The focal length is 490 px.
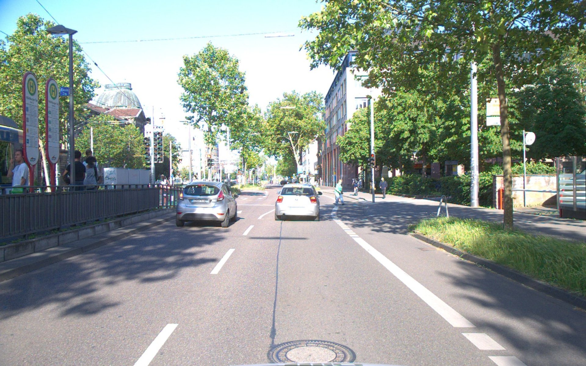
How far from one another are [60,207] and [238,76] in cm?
2930

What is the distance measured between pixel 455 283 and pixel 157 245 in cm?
692

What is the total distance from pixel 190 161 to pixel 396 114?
19.6 meters

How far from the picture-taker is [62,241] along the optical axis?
10.3 meters

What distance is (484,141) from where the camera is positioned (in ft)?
94.2

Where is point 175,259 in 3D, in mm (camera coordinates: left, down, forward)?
(2386, 1479, 9605)

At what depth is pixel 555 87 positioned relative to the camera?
41962 millimetres

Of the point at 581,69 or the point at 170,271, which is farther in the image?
the point at 581,69

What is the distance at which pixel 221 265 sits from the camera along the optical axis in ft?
29.4

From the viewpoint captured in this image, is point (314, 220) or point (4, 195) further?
point (314, 220)

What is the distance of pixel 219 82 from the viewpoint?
36.7m

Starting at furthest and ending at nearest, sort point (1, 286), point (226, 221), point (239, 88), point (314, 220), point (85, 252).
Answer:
point (239, 88) → point (314, 220) → point (226, 221) → point (85, 252) → point (1, 286)

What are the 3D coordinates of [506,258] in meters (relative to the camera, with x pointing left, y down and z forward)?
(-3.65, 1.30, 8.61)

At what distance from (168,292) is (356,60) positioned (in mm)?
7384

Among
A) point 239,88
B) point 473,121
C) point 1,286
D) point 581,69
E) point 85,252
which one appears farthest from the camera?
point 581,69

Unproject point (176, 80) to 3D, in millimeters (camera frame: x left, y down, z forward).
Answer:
(9663, -7540, 39252)

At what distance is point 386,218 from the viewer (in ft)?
66.7

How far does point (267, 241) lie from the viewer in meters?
12.7

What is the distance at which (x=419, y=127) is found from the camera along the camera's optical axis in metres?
38.9

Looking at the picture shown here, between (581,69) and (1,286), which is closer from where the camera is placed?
(1,286)

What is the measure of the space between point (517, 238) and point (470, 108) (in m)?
19.9

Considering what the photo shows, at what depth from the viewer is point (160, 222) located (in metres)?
16.5

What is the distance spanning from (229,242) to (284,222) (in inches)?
248
